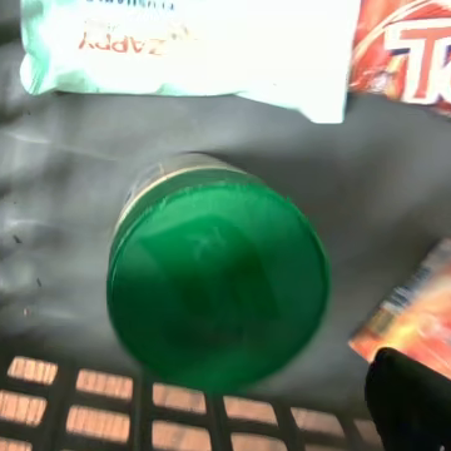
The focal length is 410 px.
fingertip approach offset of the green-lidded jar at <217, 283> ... 0.023 metres
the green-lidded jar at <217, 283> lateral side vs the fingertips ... Right
